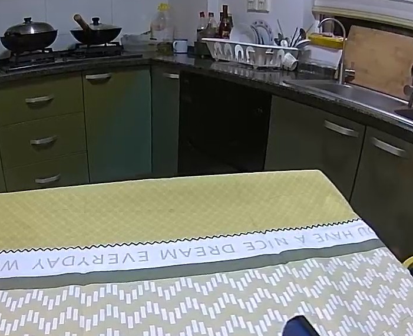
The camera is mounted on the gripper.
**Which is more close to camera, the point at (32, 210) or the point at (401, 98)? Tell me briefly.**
It looks like the point at (32, 210) is nearer.

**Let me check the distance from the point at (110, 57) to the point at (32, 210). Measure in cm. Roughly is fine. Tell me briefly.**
It's about 153 cm.

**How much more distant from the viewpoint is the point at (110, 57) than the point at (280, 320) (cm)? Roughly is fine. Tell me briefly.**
149 cm behind.

